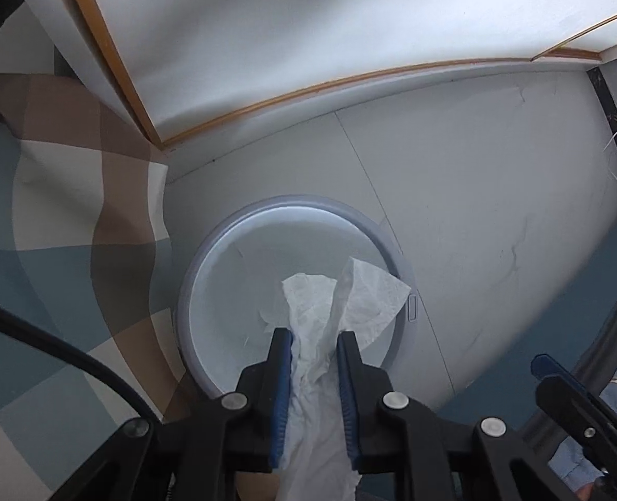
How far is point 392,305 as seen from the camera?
0.417 ft

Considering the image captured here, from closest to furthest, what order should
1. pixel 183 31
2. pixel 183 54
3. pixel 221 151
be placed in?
pixel 183 31 < pixel 183 54 < pixel 221 151

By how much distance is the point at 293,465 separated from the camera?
0.291 feet

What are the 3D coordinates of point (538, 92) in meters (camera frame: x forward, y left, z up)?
(0.663, -0.662, 0.469)

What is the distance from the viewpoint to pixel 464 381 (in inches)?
22.15

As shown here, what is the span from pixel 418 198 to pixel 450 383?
368 mm

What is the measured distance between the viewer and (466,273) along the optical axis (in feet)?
1.859

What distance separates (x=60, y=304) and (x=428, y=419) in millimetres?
176

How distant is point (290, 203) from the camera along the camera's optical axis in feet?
0.853

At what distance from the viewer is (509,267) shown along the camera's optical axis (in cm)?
59.8

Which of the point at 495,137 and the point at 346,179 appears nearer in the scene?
the point at 346,179

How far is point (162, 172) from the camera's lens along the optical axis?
249 millimetres

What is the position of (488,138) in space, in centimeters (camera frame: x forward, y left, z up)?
(59.4, -39.6, 25.2)

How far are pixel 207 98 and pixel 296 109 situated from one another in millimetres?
160

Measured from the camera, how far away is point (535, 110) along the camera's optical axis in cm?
65.0

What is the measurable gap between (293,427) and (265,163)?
0.436m

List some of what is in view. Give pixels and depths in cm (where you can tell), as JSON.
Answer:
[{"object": "white wastebasket", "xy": [209, 284]}, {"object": "crumpled tissue", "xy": [318, 377], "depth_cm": 10.7}]

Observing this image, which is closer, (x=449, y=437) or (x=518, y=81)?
(x=449, y=437)
